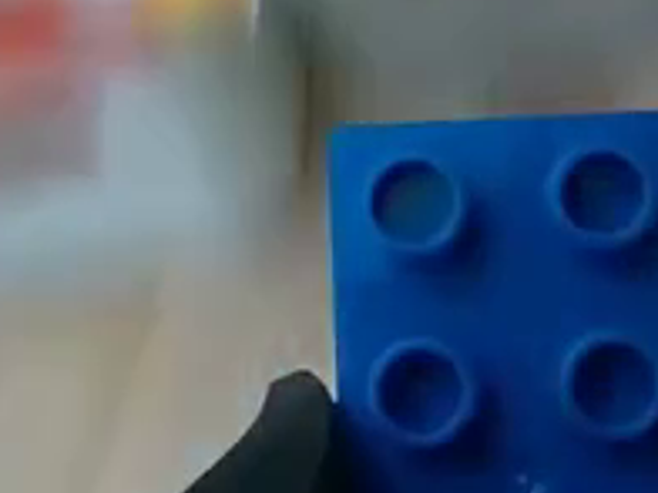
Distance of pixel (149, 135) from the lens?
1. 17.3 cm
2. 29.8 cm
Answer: 2
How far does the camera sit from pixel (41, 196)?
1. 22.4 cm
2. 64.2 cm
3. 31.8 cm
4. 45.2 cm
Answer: 3
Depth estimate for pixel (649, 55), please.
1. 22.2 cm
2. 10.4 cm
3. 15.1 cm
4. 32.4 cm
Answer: 4
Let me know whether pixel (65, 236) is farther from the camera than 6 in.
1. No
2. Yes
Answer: 2
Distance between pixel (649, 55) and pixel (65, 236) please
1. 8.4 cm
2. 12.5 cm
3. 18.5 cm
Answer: 3
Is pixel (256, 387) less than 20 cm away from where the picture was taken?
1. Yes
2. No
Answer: 2
